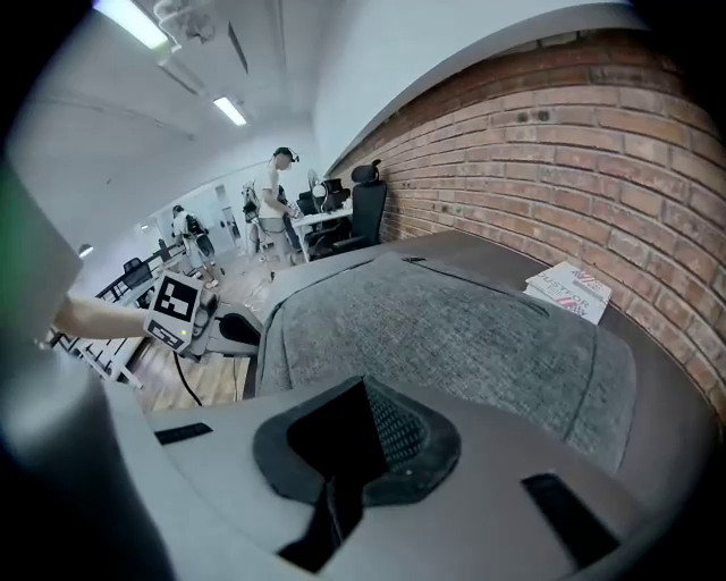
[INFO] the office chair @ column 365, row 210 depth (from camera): 1.31 metres
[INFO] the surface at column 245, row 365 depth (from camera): 1.13 metres
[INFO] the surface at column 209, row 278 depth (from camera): 2.73 metres
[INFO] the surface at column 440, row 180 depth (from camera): 0.72 metres
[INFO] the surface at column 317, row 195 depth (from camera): 1.79 metres
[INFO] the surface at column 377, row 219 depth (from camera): 1.20 metres
